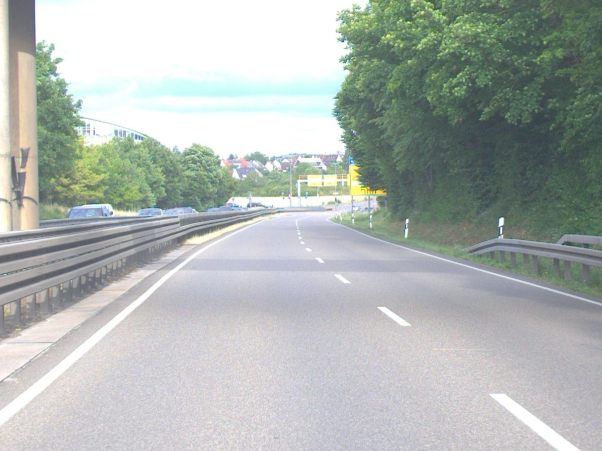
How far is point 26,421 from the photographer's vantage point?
1183 cm

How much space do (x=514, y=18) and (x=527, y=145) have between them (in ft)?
58.4

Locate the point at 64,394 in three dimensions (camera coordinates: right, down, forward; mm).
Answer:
(-1835, 1306, 13316)

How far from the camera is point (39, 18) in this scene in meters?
26.8

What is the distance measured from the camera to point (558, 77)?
53.8 meters

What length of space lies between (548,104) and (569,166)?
326 inches

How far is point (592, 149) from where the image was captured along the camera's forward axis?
6051cm

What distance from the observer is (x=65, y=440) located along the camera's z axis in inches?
426

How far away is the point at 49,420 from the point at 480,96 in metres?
55.7

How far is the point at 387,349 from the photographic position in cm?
1770

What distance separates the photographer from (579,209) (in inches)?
2151

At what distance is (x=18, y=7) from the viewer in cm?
2402

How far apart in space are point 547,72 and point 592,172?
12.4ft

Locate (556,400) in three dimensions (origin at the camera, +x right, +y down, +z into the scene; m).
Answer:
(1.96, 1.34, 13.15)

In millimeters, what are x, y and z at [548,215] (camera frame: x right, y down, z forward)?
(9263, -359, 64217)

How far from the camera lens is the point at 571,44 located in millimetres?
52793
